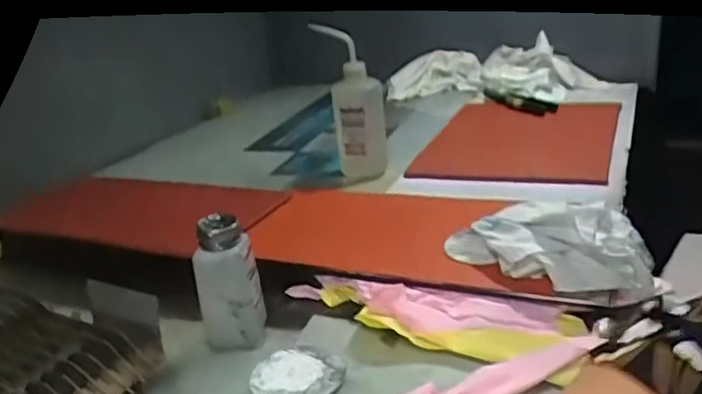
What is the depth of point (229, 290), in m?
0.603
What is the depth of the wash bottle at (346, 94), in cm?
94.2
